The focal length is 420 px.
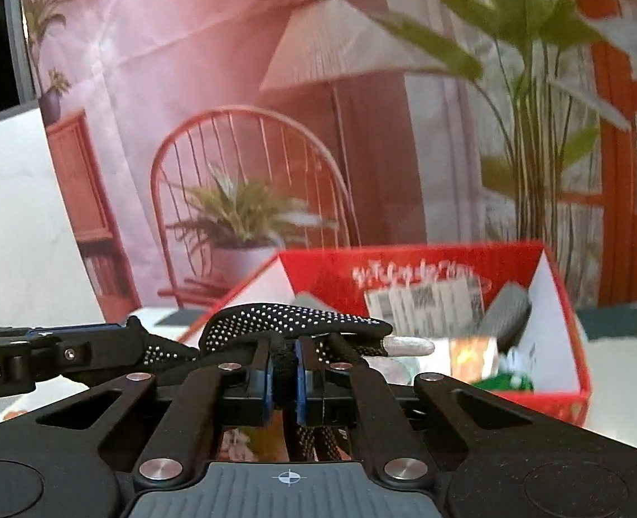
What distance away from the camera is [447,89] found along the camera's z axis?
21.28 inches

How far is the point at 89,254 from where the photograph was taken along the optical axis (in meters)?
0.960

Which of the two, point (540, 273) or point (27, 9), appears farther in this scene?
point (27, 9)

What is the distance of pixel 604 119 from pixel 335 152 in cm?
42.2

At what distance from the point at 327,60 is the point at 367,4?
108mm

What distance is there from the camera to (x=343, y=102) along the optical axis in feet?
1.964

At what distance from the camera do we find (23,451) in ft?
0.165

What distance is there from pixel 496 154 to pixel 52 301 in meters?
1.257

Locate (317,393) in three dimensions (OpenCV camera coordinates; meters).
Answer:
(0.000, 0.030, 0.090)

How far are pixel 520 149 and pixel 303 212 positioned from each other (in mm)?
367

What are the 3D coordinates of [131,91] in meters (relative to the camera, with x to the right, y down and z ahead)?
(-0.369, -0.334, 0.723)

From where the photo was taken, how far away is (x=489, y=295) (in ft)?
1.380

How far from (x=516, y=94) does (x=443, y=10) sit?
0.156 metres

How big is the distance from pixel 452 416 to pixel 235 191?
694 millimetres

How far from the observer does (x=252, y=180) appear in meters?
0.707

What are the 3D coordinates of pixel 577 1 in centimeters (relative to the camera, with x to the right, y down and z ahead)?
(37.0, -34.9, 41.1)

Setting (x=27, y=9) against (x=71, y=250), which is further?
(x=71, y=250)

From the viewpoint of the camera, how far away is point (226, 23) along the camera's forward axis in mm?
603

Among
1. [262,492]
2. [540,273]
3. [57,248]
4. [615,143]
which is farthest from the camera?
[57,248]

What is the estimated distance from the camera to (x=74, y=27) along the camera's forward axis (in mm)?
707

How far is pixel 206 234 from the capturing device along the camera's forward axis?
79.2 cm

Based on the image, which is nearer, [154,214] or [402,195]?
[402,195]

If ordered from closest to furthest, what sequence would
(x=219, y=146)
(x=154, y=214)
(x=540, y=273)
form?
(x=540, y=273) < (x=219, y=146) < (x=154, y=214)
